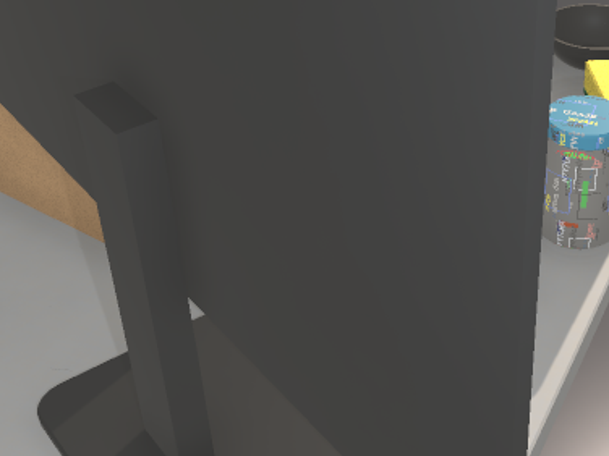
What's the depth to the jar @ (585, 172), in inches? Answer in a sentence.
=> It's 34 inches away.
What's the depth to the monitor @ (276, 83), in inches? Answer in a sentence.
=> It's 18 inches away.
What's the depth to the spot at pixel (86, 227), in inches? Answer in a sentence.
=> It's 39 inches away.
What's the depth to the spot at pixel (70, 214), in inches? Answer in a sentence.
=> It's 39 inches away.
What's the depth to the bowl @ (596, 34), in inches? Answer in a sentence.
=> It's 48 inches away.
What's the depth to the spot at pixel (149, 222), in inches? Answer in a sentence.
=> It's 25 inches away.
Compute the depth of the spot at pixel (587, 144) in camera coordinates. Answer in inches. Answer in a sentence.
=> It's roughly 34 inches from the lens.
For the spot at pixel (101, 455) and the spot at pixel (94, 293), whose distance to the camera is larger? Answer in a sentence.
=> The spot at pixel (94, 293) is the more distant one.
